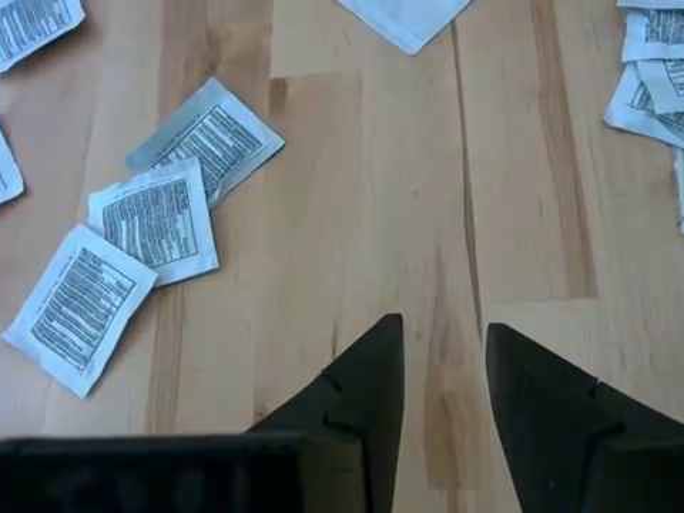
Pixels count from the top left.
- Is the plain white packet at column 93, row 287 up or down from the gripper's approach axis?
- Down.
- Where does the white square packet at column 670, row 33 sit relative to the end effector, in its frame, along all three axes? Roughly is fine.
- Right by 99 mm / up by 79 mm / forward by 111 mm.
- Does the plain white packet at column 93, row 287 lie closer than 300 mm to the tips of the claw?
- Yep.
